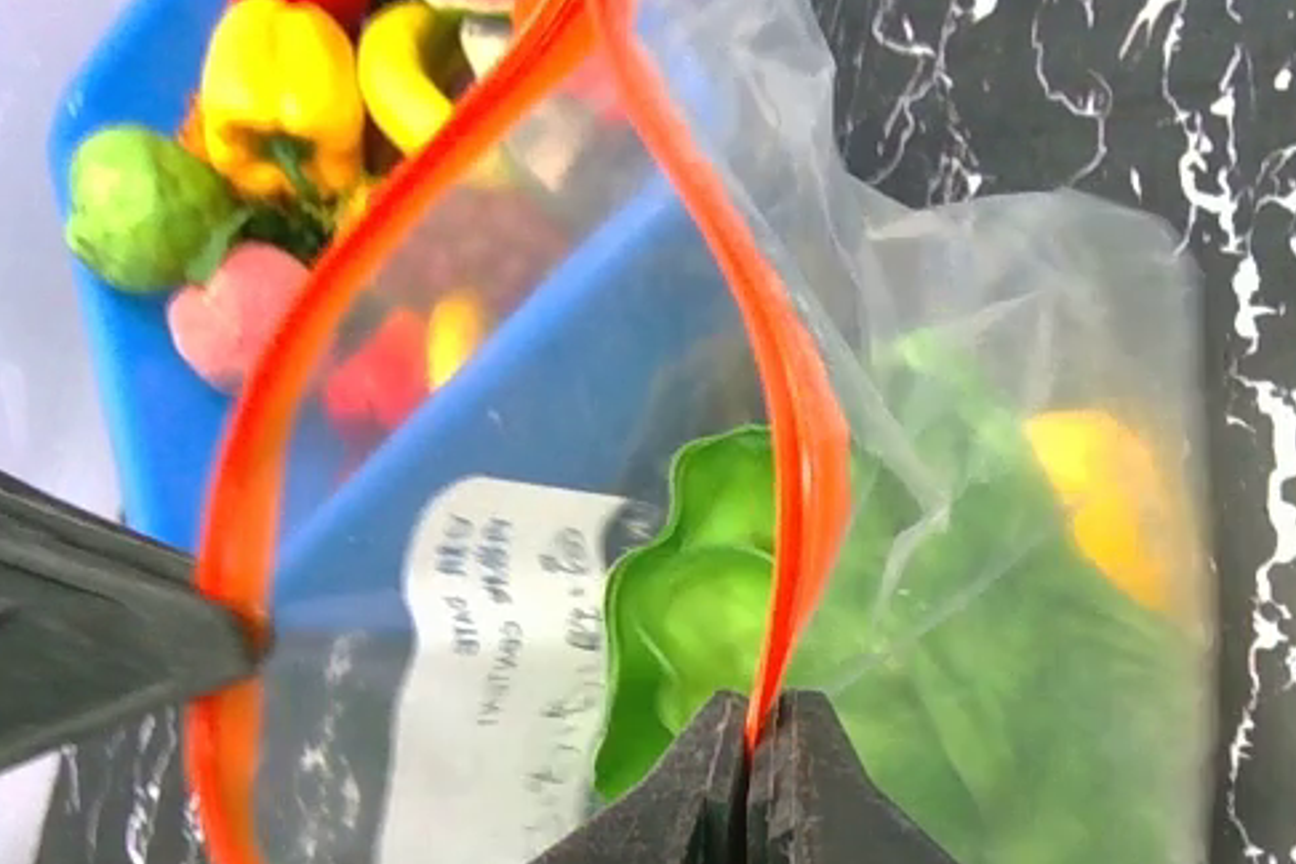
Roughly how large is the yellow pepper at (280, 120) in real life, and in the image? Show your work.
Actual size ≈ 8.9 cm
Endpoints: (277, 197), (286, 0)
Size in pixels = √((286 - 277)² + (197 - 0)²) = 197 px
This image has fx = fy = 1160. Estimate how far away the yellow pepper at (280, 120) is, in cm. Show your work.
Distance = focal length · actual size / size in pixels = 1160 · 8.9 / 197 = 52.4 cm
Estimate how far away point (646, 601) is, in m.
0.20
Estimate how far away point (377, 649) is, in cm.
19.3
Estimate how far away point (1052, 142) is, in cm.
45.1
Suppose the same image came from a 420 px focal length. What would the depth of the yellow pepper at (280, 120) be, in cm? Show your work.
Distance = focal length · actual size / size in pixels = 420 · 8.9 / 197 = 19.0 cm
